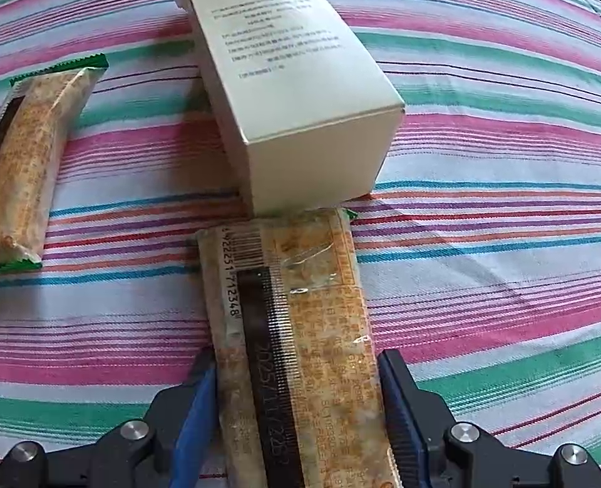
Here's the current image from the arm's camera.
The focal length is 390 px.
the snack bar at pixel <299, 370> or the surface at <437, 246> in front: The snack bar at pixel <299, 370>
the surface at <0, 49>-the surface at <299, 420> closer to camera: The surface at <299, 420>
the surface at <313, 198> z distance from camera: 14.4 cm
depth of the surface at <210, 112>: 17.2 cm
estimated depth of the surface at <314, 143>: 11.6 cm
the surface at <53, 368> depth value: 12.3 cm
